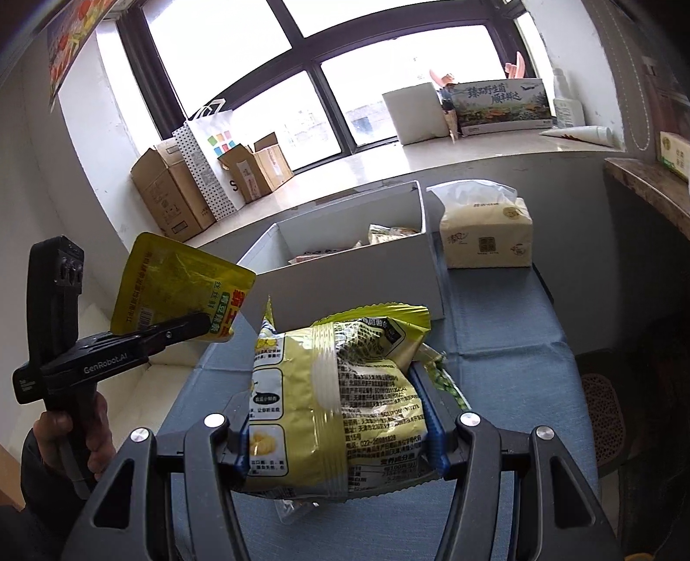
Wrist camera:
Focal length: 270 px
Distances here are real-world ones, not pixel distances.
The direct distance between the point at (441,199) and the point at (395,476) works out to 382 millimetres.
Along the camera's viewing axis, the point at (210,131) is 793 millimetres out.
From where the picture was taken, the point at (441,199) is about 376 millimetres away.
